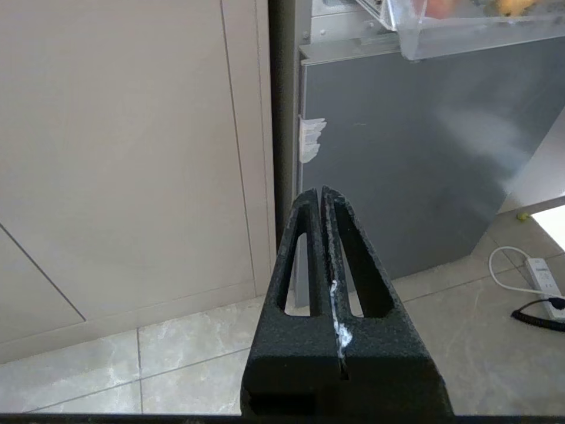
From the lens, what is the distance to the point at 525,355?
1.029 metres

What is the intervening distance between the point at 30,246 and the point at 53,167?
0.209m

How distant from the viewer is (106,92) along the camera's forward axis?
0.570 meters

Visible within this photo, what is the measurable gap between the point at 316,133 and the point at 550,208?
1204 millimetres

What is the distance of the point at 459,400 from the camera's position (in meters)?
0.961

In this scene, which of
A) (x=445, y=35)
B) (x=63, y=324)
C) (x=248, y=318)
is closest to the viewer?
(x=445, y=35)

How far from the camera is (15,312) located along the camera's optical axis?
872 millimetres

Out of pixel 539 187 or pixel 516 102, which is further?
pixel 539 187

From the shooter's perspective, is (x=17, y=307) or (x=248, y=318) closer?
(x=17, y=307)

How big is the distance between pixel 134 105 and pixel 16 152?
198 millimetres

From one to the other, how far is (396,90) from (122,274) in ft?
2.345

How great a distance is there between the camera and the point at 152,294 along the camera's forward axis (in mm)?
994

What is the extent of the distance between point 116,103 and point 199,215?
0.311 m

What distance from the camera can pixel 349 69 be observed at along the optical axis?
57.8 cm

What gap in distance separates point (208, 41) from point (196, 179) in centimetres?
27.3

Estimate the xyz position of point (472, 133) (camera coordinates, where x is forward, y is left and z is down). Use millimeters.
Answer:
(780, -393, -162)

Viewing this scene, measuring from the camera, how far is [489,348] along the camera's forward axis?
41.25 inches

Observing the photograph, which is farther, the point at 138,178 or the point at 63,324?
the point at 63,324

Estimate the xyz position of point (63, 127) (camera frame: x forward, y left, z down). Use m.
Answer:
(0.587, 0.339, -0.131)

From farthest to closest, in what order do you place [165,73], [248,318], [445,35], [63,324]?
[248,318]
[63,324]
[165,73]
[445,35]

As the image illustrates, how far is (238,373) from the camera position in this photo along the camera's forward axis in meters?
1.016

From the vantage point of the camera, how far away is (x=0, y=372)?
1.013 m

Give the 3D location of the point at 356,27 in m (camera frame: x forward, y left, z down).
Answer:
(0.608, -0.119, -0.296)
